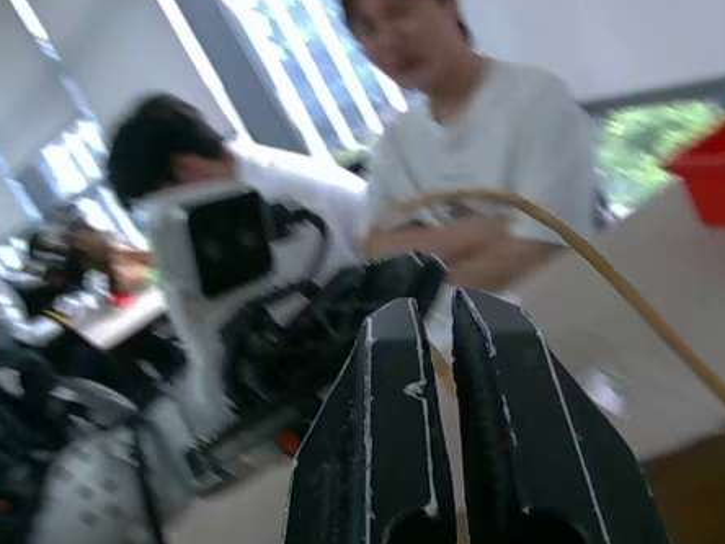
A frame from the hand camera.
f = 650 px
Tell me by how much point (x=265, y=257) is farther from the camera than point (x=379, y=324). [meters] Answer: 0.194 m
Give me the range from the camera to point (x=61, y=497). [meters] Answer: 0.341 m
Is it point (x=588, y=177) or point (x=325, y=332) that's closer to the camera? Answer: point (x=325, y=332)
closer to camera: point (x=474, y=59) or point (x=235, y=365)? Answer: point (x=235, y=365)
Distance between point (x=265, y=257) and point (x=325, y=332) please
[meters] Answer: 0.049 m
